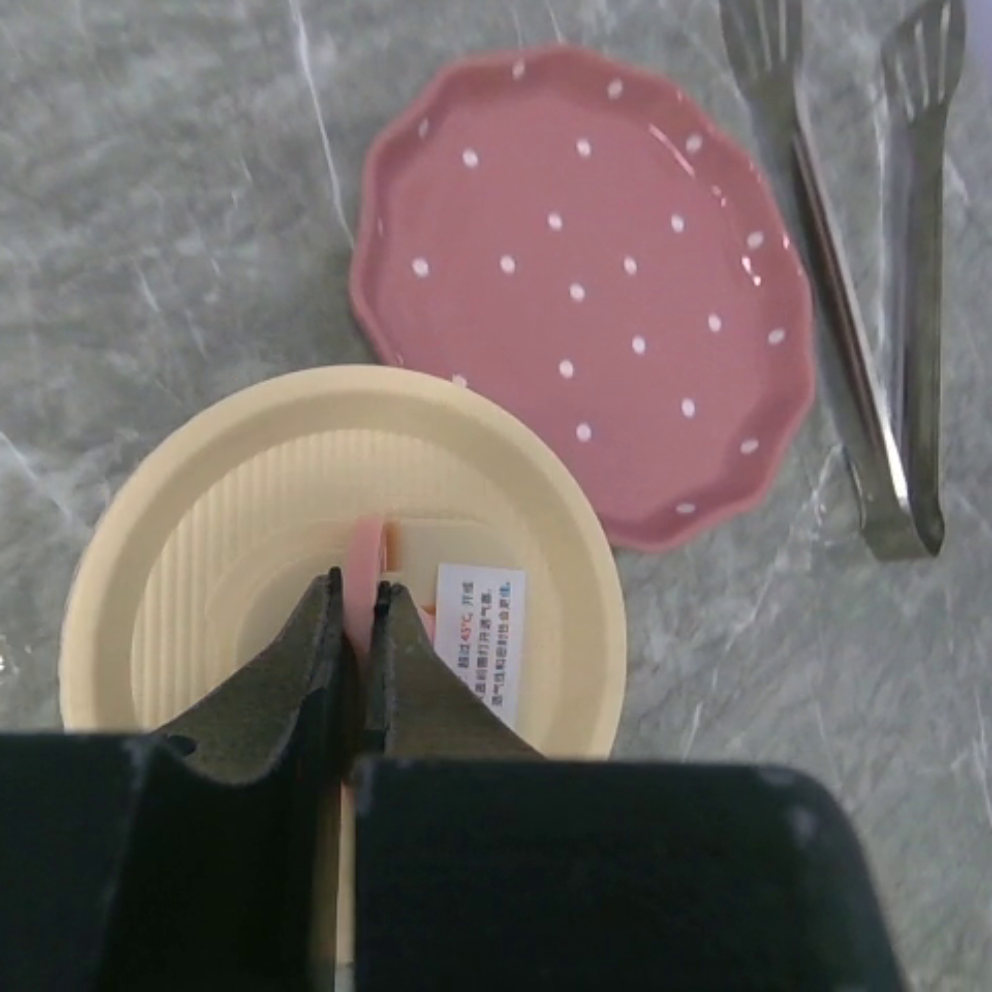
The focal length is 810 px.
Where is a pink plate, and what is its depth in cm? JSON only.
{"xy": [575, 253], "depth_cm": 31.2}
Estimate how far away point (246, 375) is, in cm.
27.1
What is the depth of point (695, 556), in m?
0.32
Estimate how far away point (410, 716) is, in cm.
8.5
